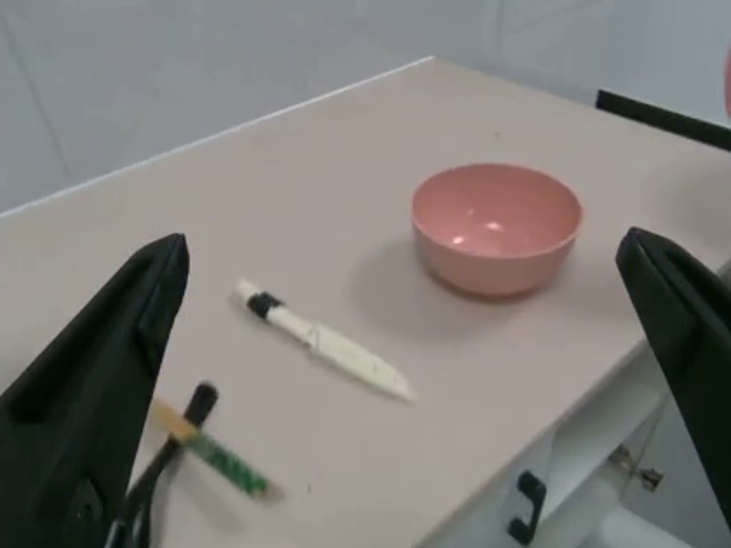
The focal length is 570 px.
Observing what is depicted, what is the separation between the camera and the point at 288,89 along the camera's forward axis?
33.29 inches

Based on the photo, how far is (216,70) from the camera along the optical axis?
750 mm

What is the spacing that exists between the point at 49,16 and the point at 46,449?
0.653 m

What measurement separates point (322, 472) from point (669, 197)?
0.494m

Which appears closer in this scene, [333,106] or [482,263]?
[482,263]

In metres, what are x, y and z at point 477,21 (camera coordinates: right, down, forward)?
(0.203, -0.456, 1.032)

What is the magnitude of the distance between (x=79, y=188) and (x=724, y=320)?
2.474ft

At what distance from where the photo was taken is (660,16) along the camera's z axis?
121.3 cm

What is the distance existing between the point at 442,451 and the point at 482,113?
1.874 ft

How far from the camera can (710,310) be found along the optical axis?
99 mm

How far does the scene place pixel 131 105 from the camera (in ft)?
2.299

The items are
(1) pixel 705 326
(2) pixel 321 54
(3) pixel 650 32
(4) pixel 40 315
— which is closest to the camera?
(1) pixel 705 326

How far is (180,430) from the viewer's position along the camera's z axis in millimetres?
382

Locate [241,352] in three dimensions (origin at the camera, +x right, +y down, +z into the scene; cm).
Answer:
(-10.2, 6.4, 46.8)

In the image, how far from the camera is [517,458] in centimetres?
37.4

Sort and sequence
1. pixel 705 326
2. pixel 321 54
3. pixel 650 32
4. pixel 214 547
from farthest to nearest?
pixel 650 32 → pixel 321 54 → pixel 214 547 → pixel 705 326

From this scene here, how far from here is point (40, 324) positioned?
1.672 feet

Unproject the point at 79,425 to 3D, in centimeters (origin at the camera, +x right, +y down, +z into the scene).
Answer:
(-4.0, 2.1, 7.9)

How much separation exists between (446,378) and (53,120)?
21.00 inches

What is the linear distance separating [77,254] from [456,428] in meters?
0.439

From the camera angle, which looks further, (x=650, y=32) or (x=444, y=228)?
(x=650, y=32)

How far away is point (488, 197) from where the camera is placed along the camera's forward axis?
1.823 feet

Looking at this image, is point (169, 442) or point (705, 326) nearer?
point (705, 326)
